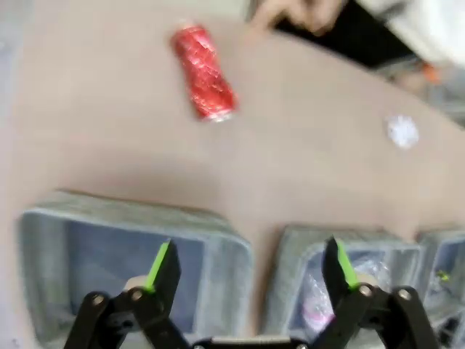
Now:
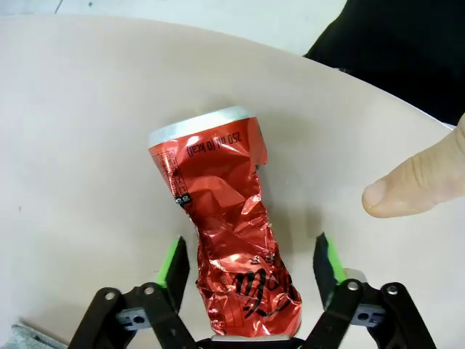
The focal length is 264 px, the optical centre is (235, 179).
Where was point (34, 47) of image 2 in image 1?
[108, 17]
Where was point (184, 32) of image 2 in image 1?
[181, 16]
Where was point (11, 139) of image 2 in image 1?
[89, 57]
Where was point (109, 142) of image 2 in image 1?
[150, 54]
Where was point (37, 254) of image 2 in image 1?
[94, 118]
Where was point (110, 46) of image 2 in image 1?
[150, 19]
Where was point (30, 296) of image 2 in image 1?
[75, 158]
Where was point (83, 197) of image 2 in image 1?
[134, 78]
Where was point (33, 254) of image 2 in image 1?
[91, 119]
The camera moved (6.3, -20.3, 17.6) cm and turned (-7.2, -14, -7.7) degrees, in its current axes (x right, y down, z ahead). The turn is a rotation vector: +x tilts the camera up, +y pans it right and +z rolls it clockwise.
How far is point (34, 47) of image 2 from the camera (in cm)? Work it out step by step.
Same point in image 1: (108, 17)
Lens distortion: too large to triangulate
Depth ≈ 12.7 cm
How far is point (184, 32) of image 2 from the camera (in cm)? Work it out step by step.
Same point in image 1: (181, 16)
Lens distortion: too large to triangulate
Depth ≈ 12.9 cm
